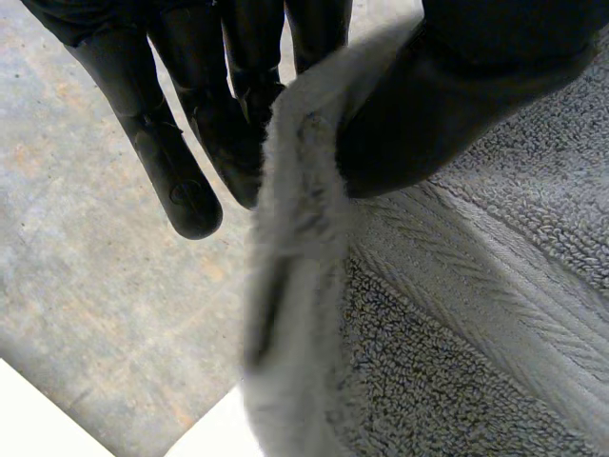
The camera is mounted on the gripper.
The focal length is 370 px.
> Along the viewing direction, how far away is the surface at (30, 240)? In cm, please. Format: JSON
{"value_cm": 45.5}
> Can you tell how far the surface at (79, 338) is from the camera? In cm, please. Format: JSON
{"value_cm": 47.7}
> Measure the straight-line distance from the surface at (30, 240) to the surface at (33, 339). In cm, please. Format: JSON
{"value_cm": 12.4}
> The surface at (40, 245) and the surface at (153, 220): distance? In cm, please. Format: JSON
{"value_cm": 13.5}
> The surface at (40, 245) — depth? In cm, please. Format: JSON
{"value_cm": 45.9}
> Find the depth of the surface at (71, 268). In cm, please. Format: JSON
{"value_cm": 47.1}
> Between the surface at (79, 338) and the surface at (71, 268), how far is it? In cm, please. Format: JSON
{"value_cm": 9.2}
